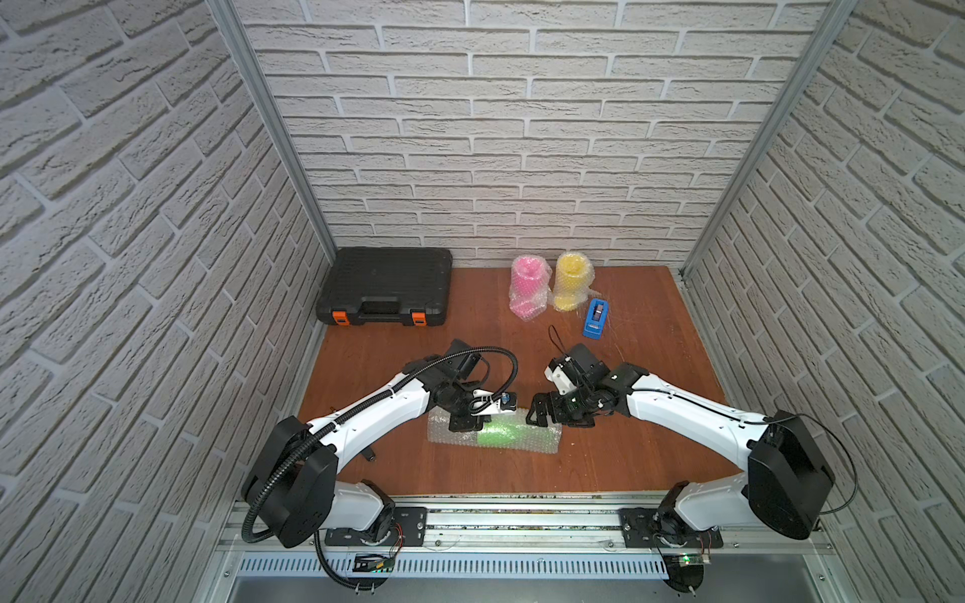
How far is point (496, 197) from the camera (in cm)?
106.3
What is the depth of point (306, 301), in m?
1.060
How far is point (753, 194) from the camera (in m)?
0.960
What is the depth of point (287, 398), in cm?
97.9
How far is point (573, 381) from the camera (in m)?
0.684
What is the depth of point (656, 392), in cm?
56.0
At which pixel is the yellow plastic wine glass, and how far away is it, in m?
(572, 270), 1.056 m
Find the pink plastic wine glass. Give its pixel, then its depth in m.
(529, 276), 0.979 m
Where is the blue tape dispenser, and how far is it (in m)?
(595, 322), 1.052 m
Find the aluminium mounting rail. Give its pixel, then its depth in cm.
(527, 539), 74.8 cm
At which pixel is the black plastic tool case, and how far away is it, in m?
(371, 283), 1.105 m
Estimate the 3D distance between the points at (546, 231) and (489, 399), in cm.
64.1
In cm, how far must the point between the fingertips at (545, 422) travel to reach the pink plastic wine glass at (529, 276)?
37.6
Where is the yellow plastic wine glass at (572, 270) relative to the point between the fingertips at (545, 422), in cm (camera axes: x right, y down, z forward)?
11.2, -36.7, 23.4
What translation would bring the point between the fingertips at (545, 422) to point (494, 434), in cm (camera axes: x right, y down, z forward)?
-11.3, 2.5, -0.9
